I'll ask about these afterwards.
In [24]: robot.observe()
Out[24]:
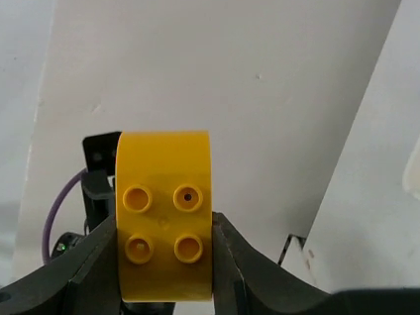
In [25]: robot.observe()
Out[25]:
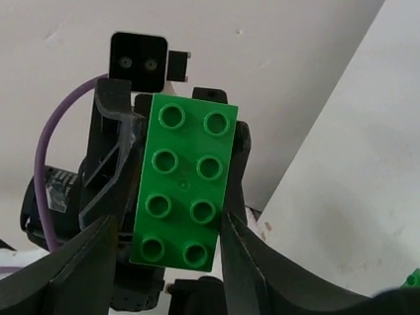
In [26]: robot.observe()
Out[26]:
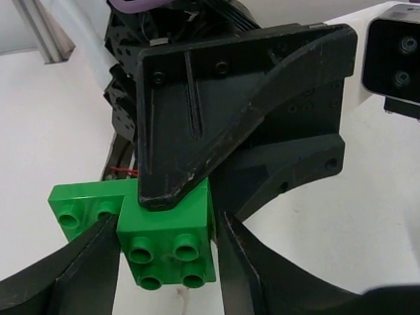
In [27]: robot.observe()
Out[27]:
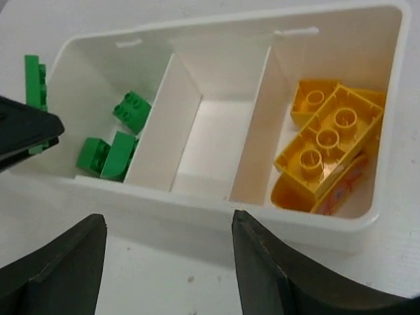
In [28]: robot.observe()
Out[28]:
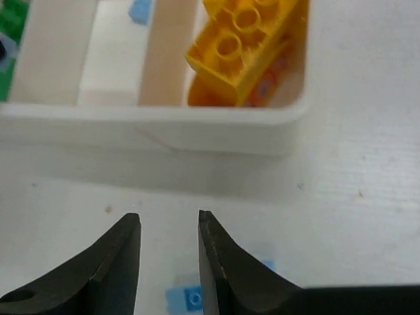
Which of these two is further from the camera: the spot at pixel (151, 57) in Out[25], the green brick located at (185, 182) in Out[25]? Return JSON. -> {"estimate": "spot at pixel (151, 57) in Out[25]"}
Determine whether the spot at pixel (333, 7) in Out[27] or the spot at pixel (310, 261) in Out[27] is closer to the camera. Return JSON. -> {"estimate": "spot at pixel (310, 261) in Out[27]"}
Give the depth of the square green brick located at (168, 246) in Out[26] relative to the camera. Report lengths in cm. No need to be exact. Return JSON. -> {"estimate_cm": 13}
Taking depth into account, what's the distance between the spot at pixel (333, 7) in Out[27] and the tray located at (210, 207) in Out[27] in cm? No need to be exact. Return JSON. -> {"estimate_cm": 14}
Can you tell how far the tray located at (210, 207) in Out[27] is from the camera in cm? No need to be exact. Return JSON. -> {"estimate_cm": 22}
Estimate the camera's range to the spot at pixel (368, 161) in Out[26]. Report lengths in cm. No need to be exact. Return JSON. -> {"estimate_cm": 46}
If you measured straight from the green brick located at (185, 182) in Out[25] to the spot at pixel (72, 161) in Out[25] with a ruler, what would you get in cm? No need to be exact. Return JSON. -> {"estimate_cm": 58}
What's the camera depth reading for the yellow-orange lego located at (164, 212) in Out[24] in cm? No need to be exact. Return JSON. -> {"estimate_cm": 12}
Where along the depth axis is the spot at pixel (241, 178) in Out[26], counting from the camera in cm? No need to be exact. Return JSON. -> {"estimate_cm": 19}
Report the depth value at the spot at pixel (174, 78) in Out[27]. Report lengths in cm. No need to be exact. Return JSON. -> {"estimate_cm": 33}
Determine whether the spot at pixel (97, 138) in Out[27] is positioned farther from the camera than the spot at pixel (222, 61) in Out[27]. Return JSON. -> {"estimate": true}
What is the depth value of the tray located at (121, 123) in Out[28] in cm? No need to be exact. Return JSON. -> {"estimate_cm": 18}
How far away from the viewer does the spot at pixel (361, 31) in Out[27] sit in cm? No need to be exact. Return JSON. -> {"estimate_cm": 25}
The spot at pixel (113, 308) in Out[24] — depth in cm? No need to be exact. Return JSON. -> {"estimate_cm": 11}
